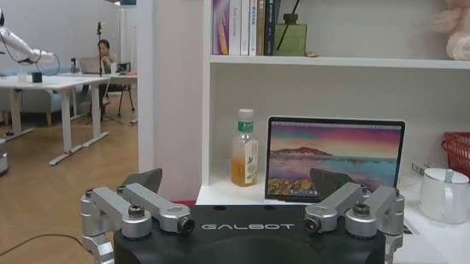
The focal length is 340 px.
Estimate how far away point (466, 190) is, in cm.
70.7
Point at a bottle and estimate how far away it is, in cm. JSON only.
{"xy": [244, 147], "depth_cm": 86.7}
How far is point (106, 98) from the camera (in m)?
5.085
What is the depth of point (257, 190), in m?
0.872
